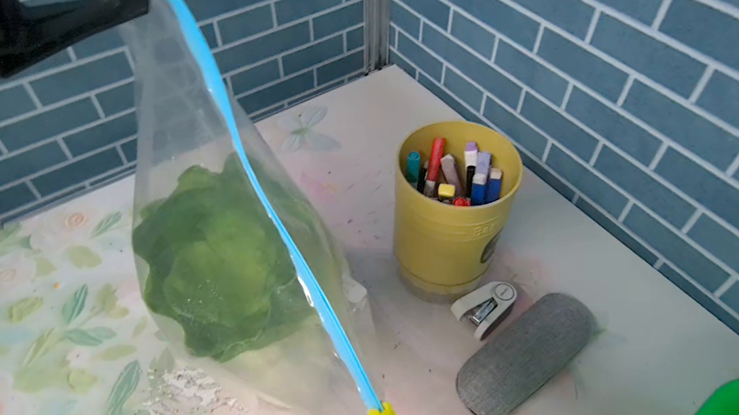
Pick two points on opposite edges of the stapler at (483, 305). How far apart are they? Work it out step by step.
Actual span ~ 6.4 cm
Edges: (465, 323), (509, 282)
Span in pixels = sqrt((509 - 465)**2 + (323 - 282)**2) = 60 px
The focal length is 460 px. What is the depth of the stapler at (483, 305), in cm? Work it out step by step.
Depth = focal length * actual span / span in pixels = 460 * 6.4 / 60 = 49.1 cm
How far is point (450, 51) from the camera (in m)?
0.69
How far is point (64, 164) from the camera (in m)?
0.65
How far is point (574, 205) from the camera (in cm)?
60.7
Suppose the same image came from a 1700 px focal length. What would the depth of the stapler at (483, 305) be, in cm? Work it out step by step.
Depth = focal length * actual span / span in pixels = 1700 * 6.4 / 60 = 181.3 cm
